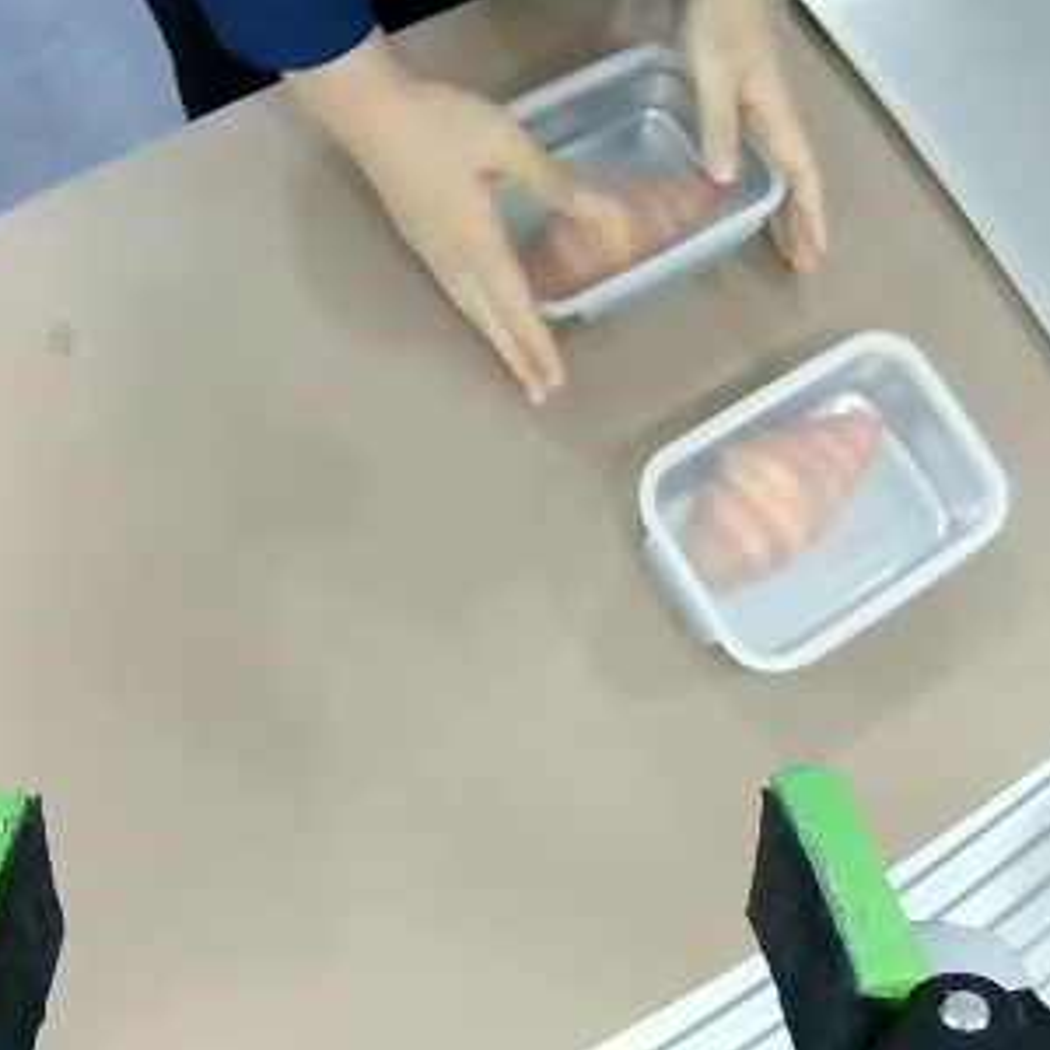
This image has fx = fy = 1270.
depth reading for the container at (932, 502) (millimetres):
696
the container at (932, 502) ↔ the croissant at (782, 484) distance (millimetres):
110
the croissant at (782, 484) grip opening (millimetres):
70
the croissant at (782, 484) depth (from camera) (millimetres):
664
